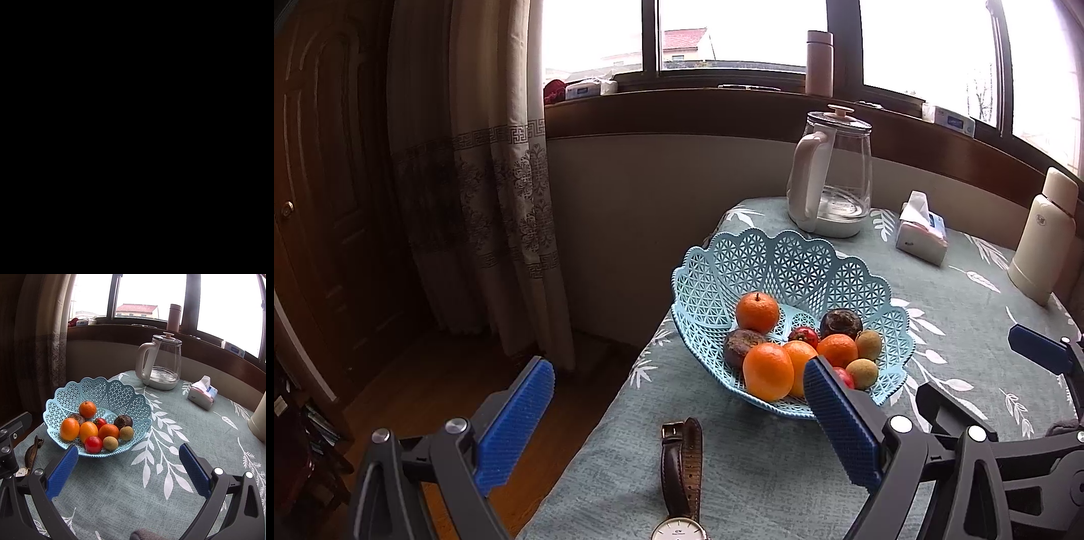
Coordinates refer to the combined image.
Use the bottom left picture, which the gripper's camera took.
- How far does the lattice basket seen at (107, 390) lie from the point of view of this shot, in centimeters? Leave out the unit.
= 32
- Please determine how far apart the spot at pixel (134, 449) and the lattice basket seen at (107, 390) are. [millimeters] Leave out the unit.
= 166
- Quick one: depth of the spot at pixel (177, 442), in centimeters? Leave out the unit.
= 26
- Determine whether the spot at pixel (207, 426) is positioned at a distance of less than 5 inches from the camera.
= no
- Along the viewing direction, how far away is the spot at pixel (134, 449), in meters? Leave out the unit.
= 0.24
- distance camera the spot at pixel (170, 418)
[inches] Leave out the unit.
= 13
